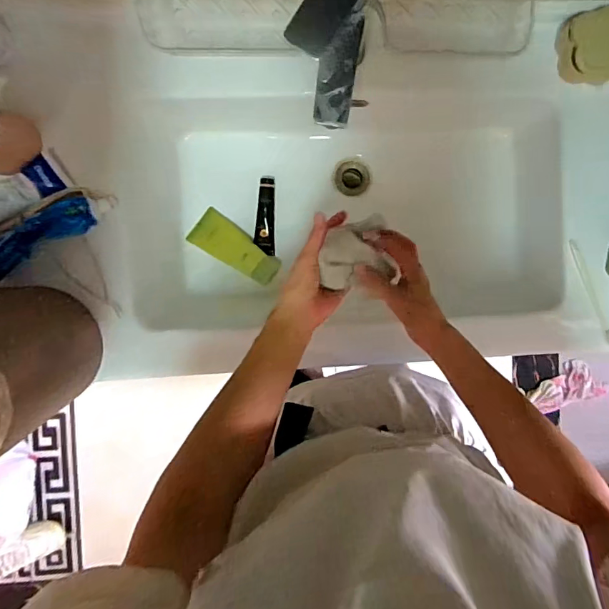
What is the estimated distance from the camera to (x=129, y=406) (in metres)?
1.622

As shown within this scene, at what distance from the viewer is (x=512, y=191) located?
27.00 inches

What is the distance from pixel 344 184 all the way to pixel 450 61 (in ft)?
0.857

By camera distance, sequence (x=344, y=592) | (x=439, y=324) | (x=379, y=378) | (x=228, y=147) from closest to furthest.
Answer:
(x=344, y=592)
(x=439, y=324)
(x=379, y=378)
(x=228, y=147)

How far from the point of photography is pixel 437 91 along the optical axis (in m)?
0.649

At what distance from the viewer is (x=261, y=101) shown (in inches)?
27.54

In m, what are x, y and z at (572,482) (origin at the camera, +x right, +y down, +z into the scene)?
(0.248, 0.161, 0.389)

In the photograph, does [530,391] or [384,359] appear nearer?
[384,359]

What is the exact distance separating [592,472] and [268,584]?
30.1 centimetres

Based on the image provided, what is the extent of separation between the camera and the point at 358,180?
744 millimetres

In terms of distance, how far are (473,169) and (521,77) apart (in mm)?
169

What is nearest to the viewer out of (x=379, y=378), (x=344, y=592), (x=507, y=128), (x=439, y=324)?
(x=344, y=592)

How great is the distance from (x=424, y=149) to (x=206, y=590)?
2.173 ft

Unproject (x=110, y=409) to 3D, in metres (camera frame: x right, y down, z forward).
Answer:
(-0.577, 0.308, 1.582)

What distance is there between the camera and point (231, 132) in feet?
2.355

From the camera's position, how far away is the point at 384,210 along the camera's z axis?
0.794 metres

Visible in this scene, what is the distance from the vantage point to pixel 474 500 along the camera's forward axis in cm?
31.2

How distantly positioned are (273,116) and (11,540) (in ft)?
4.462

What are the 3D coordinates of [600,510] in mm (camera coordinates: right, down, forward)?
(259, 177, 368)

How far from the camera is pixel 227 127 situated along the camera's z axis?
28.02 inches

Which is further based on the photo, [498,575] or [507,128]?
[507,128]

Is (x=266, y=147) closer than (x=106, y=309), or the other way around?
(x=106, y=309)

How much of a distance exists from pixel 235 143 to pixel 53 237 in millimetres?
284
